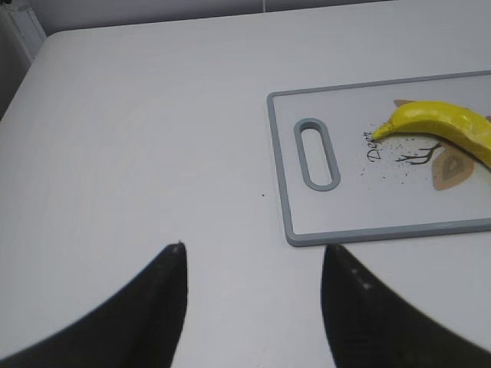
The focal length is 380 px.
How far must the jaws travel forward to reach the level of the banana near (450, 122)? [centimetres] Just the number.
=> 30.7
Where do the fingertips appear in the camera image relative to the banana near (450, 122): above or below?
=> below
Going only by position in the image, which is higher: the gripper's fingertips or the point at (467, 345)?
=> the gripper's fingertips
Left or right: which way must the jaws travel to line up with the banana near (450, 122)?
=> right
